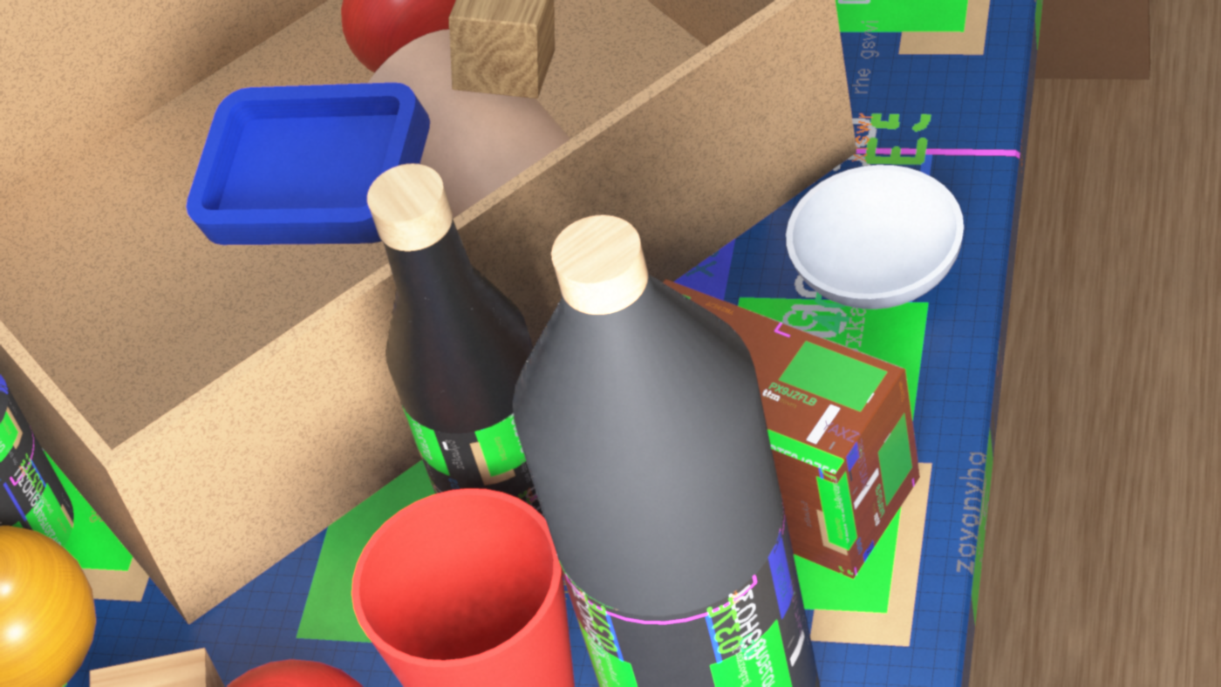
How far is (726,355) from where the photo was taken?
3.061ft

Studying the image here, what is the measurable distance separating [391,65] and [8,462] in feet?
0.871

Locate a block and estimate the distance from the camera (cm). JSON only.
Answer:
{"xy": [501, 45], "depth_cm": 124.5}

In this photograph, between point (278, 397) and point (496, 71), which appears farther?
point (496, 71)

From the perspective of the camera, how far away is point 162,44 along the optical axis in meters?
1.399

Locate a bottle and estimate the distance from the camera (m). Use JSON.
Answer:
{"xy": [658, 479], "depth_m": 0.921}

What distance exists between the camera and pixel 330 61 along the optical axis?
142.4 centimetres

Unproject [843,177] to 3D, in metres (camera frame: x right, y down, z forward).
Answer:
(0.112, -0.080, 1.278)

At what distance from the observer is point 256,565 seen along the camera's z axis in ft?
3.987

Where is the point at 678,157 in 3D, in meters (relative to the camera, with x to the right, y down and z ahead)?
(0.031, -0.086, 1.236)

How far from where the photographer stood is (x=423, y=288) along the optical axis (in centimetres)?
105.4

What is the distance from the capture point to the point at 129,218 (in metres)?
1.375

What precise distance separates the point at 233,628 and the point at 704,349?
1.211 ft

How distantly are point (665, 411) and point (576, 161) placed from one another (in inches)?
11.85

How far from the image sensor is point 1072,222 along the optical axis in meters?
2.296

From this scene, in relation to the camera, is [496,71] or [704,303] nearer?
[704,303]

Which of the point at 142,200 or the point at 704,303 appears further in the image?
the point at 142,200

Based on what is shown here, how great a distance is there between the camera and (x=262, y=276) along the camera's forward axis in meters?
1.333

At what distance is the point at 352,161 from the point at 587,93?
0.539 ft
